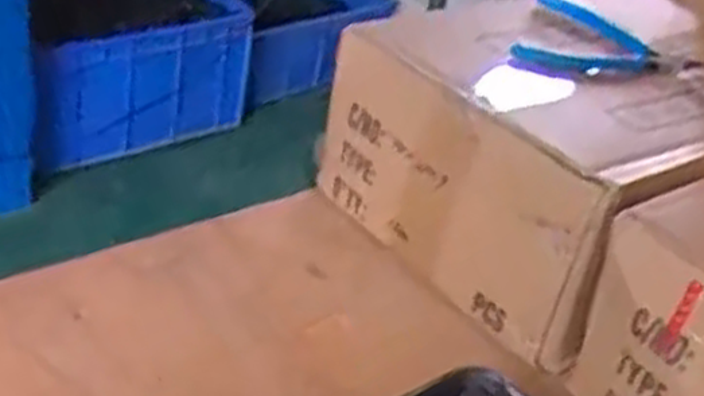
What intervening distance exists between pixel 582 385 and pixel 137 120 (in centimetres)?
170.0

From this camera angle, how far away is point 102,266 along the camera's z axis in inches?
26.45

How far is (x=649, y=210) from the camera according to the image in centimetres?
57.1

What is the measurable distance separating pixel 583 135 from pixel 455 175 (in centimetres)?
8.6

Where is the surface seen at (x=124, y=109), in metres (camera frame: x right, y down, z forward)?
(-0.491, -0.190, 2.165)

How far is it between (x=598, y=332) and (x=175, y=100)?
1.709 metres

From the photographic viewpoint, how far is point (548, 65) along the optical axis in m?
0.728

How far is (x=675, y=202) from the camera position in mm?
580

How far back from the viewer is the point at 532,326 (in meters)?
0.639

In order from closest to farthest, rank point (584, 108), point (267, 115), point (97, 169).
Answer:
1. point (584, 108)
2. point (97, 169)
3. point (267, 115)

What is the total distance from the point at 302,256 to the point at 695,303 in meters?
0.277

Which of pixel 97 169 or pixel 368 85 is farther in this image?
pixel 97 169

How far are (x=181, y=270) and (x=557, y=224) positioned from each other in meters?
0.249

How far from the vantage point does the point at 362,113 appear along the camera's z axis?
2.357 ft

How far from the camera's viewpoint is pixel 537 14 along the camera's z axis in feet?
2.664

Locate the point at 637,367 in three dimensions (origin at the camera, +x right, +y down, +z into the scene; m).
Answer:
(0.163, 0.096, 0.570)

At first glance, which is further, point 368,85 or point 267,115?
point 267,115

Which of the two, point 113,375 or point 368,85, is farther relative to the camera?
point 368,85

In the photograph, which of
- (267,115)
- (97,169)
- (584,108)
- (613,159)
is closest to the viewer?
(613,159)

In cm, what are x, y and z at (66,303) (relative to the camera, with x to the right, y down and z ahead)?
(-18.1, 6.7, 63.1)

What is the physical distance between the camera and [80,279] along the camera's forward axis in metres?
0.656

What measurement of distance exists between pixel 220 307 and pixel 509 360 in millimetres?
188

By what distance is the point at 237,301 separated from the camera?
64.8 centimetres
